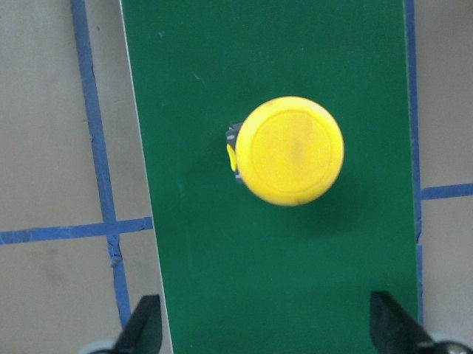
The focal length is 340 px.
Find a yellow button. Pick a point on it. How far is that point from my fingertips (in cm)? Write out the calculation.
Where the fingertips would meet: pixel (263, 300), depth ≈ 16.0 cm
Yellow button: pixel (290, 141), depth ≈ 13.7 cm
Forward = object depth - fingertip depth = 13.7 - 16.0 = -2.3 cm
Right of the fingertips ≈ 0.9 cm
Down from the fingertips ≈ -7.2 cm
Distance = sqrt(forward^2 + right^2 + down^2) = sqrt((-2.3)^2 + 0.9^2 + (-7.2)^2) = 7.6 cm
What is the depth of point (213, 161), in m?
0.189
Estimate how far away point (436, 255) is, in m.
0.280
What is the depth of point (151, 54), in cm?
18.0
